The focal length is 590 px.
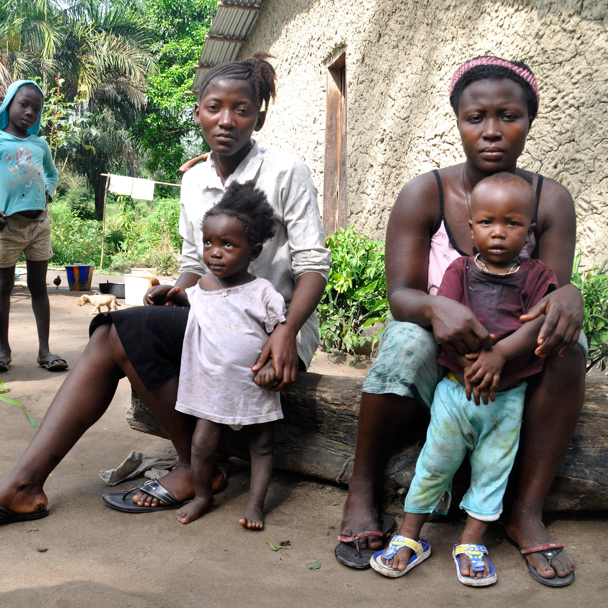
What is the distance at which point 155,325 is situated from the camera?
2084 mm

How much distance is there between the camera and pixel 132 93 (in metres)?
22.3

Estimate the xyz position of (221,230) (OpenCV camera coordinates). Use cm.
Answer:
(-29, -25, 202)

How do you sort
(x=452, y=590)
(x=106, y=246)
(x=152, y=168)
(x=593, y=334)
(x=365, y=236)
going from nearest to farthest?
(x=452, y=590), (x=593, y=334), (x=365, y=236), (x=106, y=246), (x=152, y=168)

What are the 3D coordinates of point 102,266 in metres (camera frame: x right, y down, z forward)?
(-4.55, -0.86, 13.25)

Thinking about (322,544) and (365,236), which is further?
(365,236)

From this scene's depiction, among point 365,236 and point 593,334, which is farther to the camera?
point 365,236

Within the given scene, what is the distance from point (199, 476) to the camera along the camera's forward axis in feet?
6.70

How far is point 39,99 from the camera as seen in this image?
3993 mm

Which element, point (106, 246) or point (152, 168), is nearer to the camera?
point (106, 246)

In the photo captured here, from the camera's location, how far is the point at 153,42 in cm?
2318

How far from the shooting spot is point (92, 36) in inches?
867

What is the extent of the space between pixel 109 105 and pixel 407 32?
21257 millimetres

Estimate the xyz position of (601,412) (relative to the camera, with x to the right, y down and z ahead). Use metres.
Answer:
(1.00, 0.36, 1.97)

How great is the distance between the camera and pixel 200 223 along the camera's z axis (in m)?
2.38

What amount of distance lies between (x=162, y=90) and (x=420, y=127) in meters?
18.8

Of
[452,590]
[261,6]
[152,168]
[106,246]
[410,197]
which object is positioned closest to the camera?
[452,590]

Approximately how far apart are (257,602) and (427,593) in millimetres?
472

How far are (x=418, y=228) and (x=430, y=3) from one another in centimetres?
297

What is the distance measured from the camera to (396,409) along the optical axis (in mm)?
1855

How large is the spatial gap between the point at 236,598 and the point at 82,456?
4.41ft

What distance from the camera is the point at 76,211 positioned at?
21.7 metres

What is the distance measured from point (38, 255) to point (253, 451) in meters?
2.87
